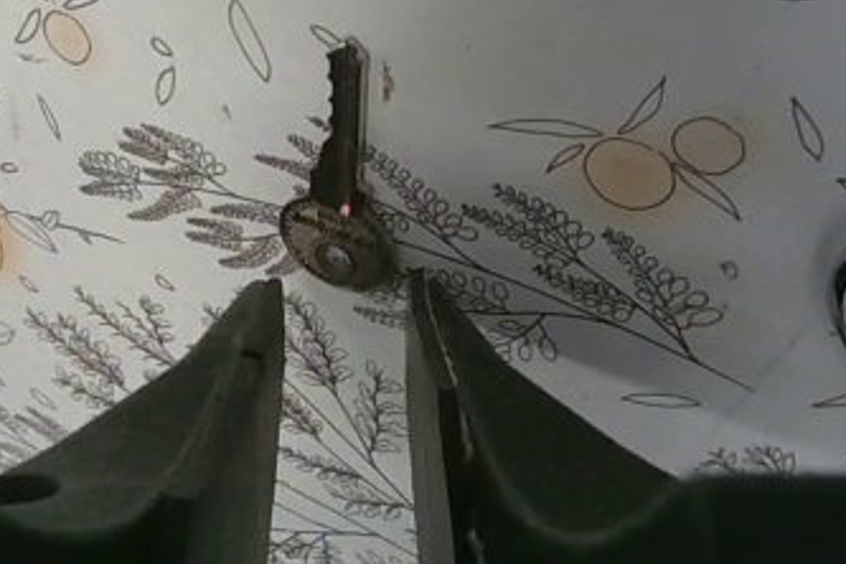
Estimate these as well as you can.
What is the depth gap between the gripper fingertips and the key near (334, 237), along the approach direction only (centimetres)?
approx. 1.0 cm
